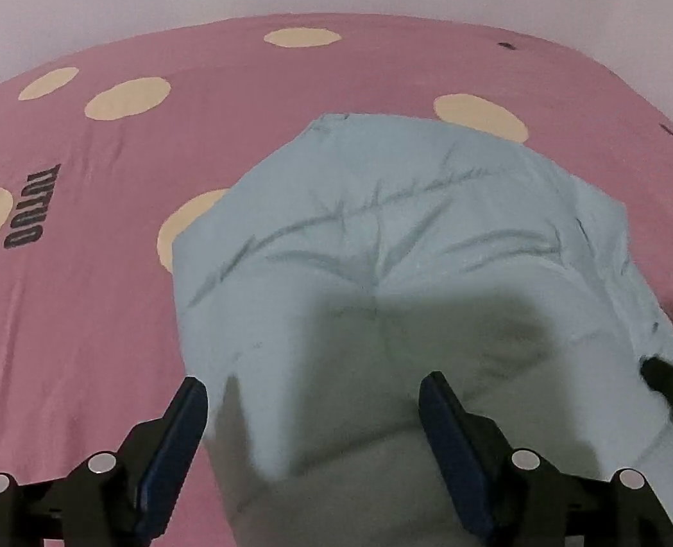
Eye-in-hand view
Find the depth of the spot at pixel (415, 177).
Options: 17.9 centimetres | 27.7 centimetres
17.9 centimetres
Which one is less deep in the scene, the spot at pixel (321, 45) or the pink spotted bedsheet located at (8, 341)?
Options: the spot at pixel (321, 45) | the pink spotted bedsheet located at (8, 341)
the pink spotted bedsheet located at (8, 341)
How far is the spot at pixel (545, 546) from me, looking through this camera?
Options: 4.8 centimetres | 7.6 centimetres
4.8 centimetres
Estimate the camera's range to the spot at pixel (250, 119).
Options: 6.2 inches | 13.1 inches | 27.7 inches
13.1 inches
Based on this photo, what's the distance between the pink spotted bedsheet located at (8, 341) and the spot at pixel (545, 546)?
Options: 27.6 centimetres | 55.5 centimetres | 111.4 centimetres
27.6 centimetres
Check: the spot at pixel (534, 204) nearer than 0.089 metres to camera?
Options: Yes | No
No
